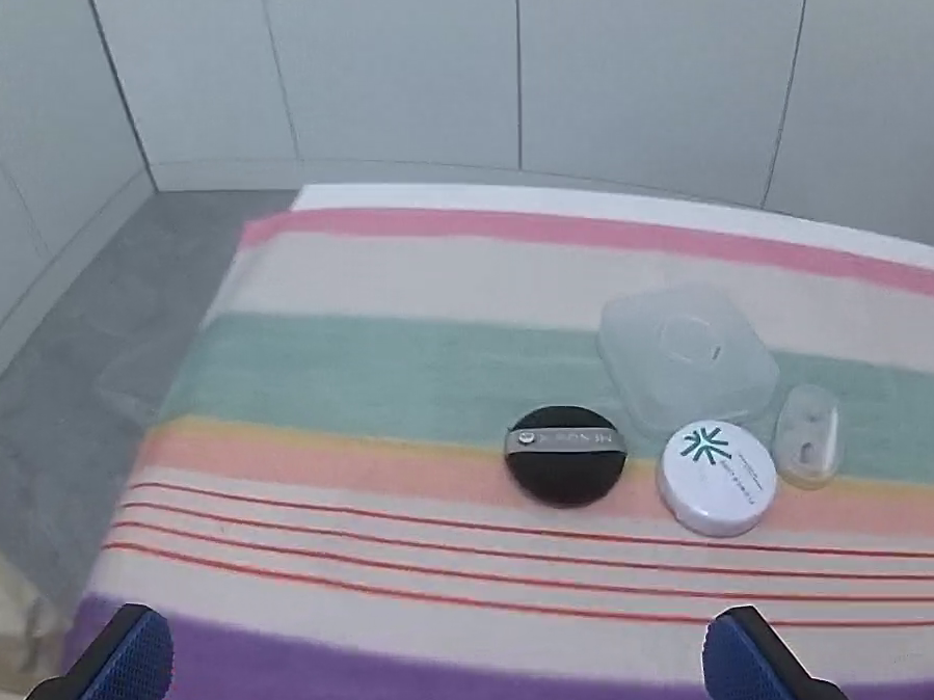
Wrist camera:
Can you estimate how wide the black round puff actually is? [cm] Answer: 5.7 cm wide.
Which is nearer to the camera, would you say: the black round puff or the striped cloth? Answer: The striped cloth is the nearer one.
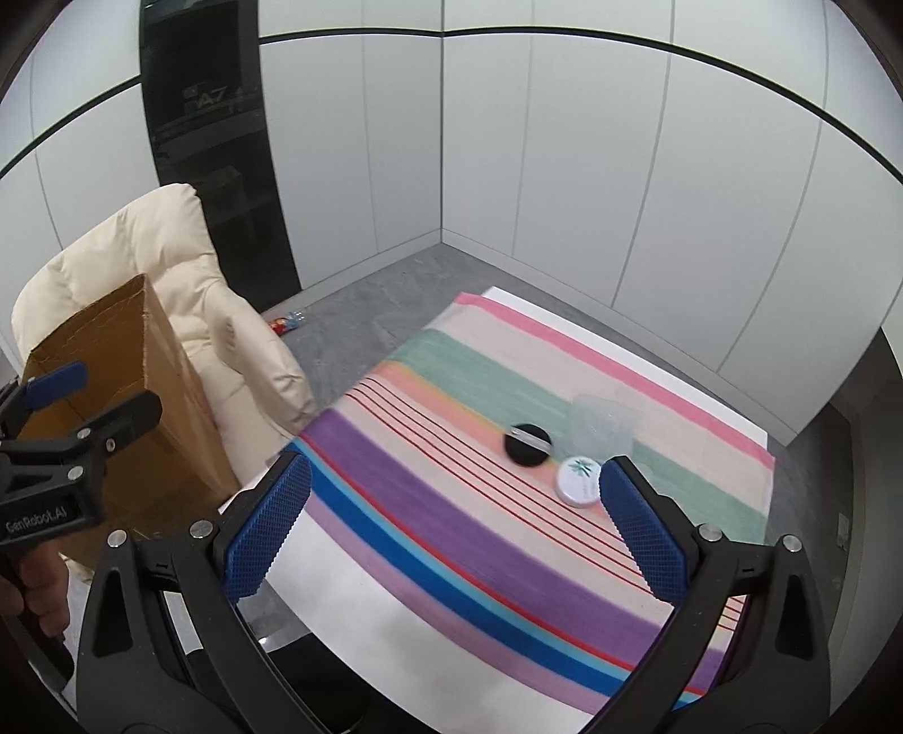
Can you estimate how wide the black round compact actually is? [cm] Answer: 5.5 cm wide.
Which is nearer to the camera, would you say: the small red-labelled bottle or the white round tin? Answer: The white round tin is the nearer one.
